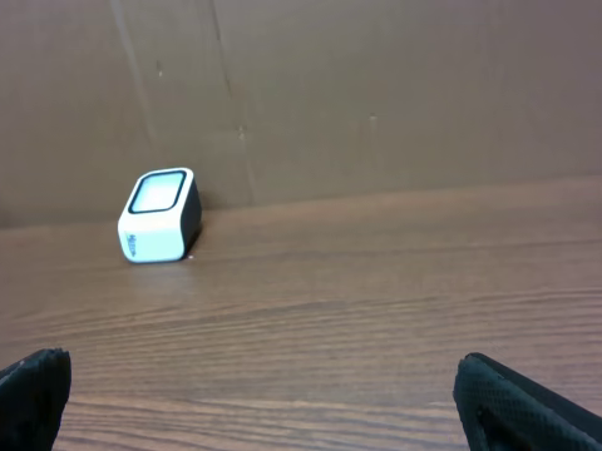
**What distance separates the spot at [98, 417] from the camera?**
12.3in.

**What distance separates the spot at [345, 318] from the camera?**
15.1in.

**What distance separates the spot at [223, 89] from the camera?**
22.9in.

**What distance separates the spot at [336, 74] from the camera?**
21.9in.

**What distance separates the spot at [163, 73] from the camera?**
22.8in.

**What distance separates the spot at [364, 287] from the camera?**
16.7in.

